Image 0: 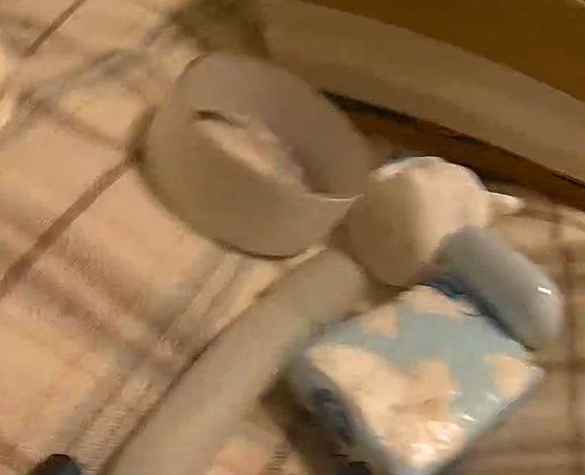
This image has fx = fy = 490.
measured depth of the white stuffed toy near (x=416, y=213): 169 millimetres.
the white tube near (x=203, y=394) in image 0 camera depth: 123 millimetres.
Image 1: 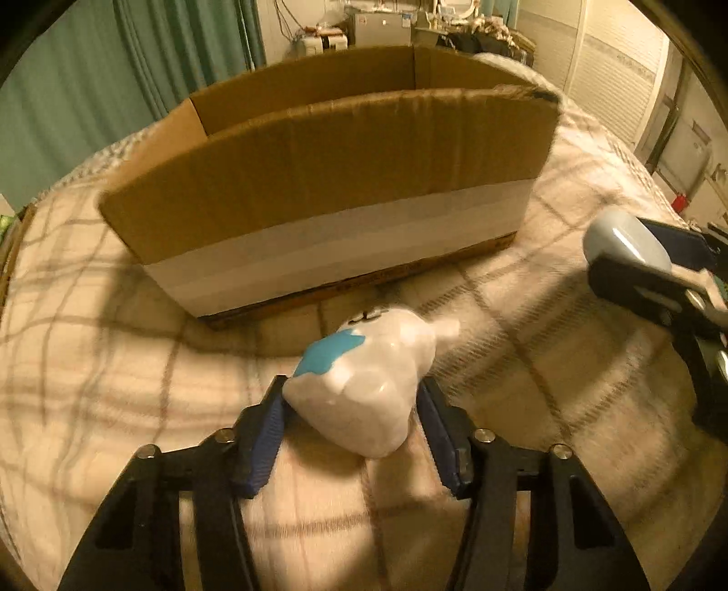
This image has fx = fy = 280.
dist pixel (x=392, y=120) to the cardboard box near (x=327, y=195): 38 millimetres.
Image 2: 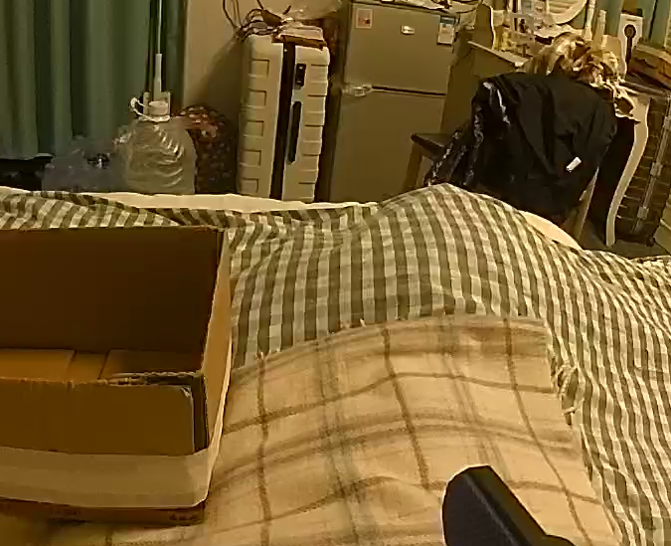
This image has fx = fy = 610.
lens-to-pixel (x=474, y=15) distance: 2308 millimetres.
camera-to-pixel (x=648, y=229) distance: 2618 millimetres.
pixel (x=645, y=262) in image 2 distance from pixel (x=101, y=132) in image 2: 2128 millimetres.
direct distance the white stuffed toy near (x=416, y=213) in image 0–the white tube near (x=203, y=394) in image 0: 96 millimetres.
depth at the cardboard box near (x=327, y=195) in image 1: 99 millimetres.
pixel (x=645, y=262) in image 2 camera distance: 777 millimetres.
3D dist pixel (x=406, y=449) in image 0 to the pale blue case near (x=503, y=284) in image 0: 69 millimetres.
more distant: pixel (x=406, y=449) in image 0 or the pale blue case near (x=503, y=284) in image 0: The pale blue case near (x=503, y=284) in image 0.
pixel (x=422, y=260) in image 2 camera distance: 509 millimetres.
